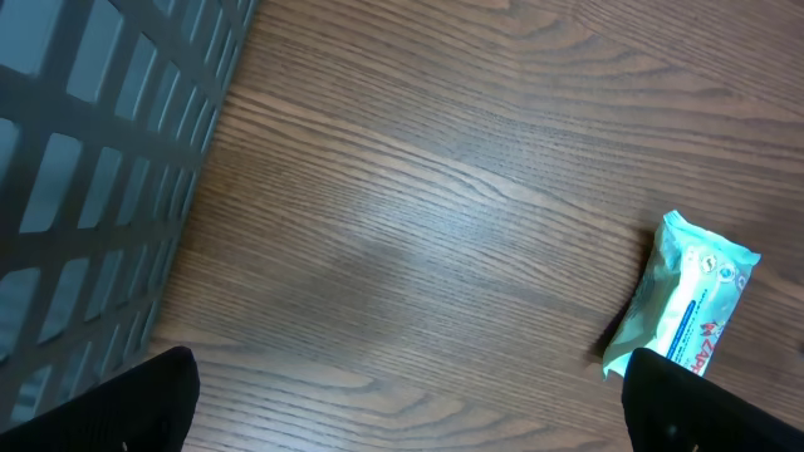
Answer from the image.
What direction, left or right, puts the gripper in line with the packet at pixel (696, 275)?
Right
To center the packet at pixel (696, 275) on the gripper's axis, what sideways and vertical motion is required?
Right by 7.8 inches / down by 3.1 inches
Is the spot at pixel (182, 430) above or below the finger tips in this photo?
Below
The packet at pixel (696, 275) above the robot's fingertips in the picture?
Yes
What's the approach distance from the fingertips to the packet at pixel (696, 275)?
About 6.3 inches
